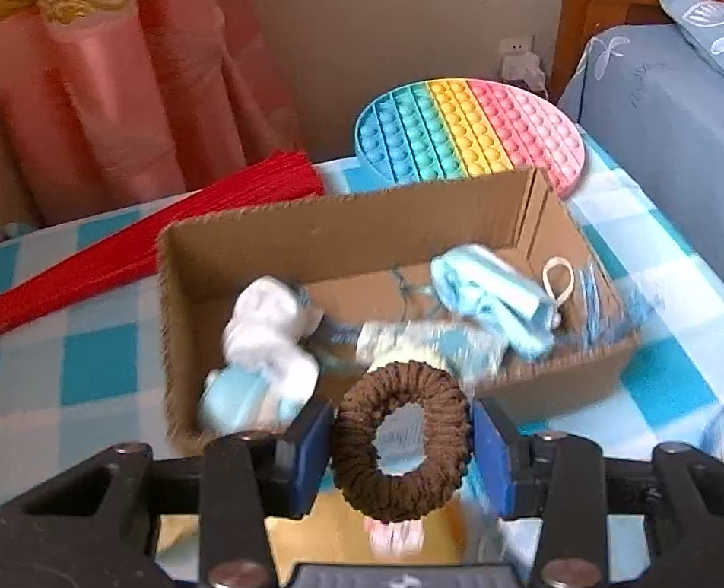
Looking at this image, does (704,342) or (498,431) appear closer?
(498,431)

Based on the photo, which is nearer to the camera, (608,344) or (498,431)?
(498,431)

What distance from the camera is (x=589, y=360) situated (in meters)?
0.252

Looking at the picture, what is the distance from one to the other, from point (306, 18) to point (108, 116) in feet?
2.282

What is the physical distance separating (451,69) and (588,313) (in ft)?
3.370

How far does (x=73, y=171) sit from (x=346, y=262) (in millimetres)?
363

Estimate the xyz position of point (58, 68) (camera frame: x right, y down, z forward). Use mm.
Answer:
(-274, -197, 425)

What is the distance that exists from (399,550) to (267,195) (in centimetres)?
27.8

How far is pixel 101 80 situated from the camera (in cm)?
41.3

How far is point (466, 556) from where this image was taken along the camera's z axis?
251 millimetres

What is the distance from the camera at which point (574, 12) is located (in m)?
0.962

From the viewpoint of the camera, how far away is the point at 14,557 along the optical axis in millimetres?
58

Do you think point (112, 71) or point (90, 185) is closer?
point (112, 71)

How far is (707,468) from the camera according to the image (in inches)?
3.04

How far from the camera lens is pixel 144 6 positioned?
1.531ft

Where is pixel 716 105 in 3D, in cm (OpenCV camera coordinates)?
(56.8, -30.4, 74.8)

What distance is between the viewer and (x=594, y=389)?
283mm
